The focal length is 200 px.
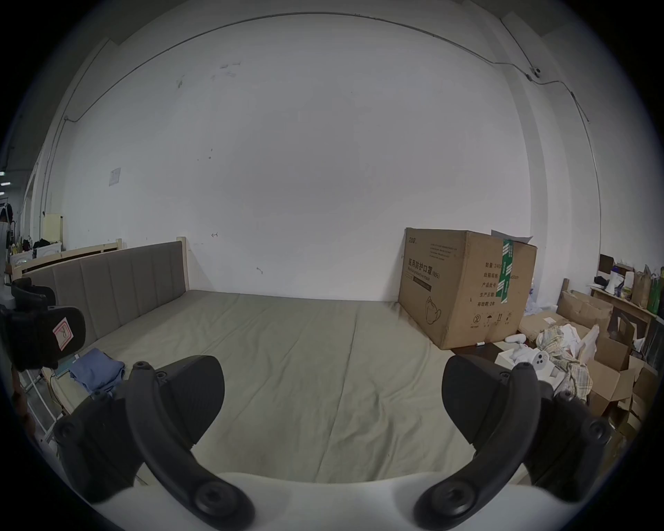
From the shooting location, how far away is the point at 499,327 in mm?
678

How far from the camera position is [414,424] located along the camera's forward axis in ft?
1.16

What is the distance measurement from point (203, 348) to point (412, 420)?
72.0 centimetres

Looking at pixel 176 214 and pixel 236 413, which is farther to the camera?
pixel 176 214

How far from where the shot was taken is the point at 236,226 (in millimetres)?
1153

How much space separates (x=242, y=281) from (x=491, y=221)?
1.89 meters

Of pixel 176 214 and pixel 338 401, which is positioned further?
pixel 176 214

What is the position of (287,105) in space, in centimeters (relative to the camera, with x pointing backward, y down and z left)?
(-101.0, -107.8, 29.4)

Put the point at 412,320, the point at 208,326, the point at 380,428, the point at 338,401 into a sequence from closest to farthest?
the point at 380,428 → the point at 338,401 → the point at 208,326 → the point at 412,320

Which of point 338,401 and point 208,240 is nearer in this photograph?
point 338,401

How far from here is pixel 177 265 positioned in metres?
1.05

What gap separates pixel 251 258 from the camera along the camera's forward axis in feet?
3.92

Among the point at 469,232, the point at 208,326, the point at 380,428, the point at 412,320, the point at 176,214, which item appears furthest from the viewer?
the point at 176,214

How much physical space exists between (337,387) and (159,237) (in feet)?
5.15

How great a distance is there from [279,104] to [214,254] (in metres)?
1.12

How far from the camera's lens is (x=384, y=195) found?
1.16 meters

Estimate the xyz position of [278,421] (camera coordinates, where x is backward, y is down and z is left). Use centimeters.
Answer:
(-36.1, 36.9, 12.6)

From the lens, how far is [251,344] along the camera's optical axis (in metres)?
0.67

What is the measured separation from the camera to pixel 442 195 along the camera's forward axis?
1.15 metres

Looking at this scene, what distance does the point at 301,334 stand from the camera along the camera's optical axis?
0.79 m

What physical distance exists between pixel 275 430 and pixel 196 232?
1285mm

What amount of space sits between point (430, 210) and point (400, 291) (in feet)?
1.92

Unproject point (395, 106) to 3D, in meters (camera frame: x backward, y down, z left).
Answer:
(-1.023, -1.104, -0.439)
